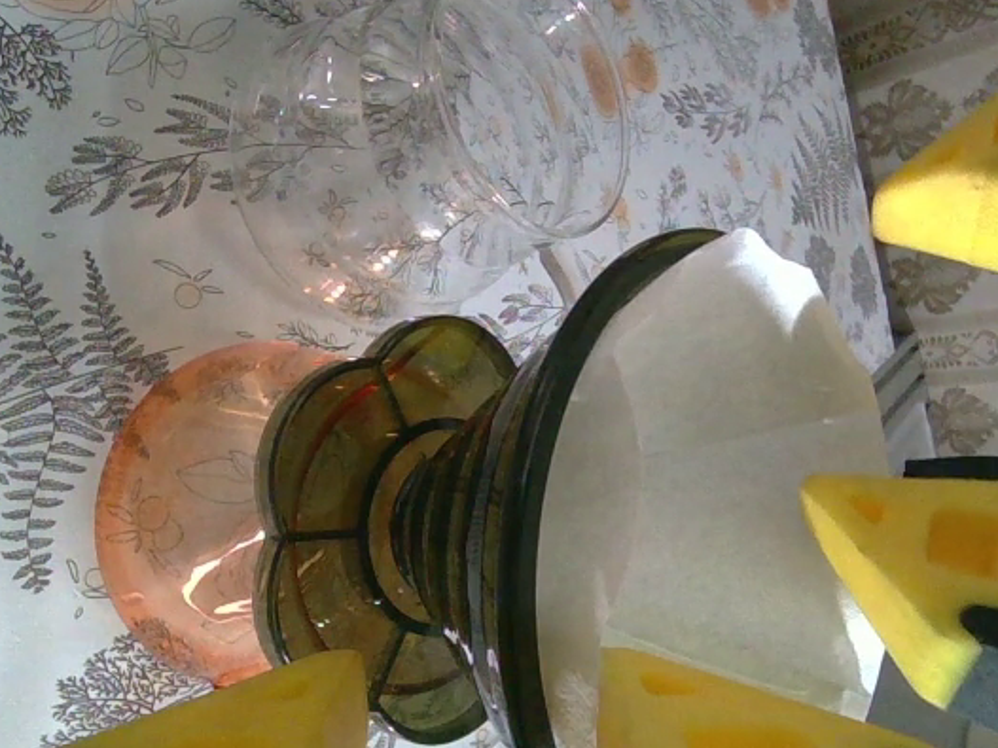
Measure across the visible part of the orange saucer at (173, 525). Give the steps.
Actual span ~ 9.9 cm
Edge pixels: (163, 659), (240, 343)
Span in pixels = sqrt((240 - 163)**2 + (659 - 343)**2) = 325 px
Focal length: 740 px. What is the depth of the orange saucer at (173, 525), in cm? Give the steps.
Distance = focal length * actual span / span in pixels = 740 * 9.9 / 325 = 22.5 cm
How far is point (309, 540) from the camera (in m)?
0.148
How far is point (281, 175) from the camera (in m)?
0.252
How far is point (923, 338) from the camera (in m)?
0.689
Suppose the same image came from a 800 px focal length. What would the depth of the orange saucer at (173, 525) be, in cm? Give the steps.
Distance = focal length * actual span / span in pixels = 800 * 9.9 / 325 = 24.4 cm
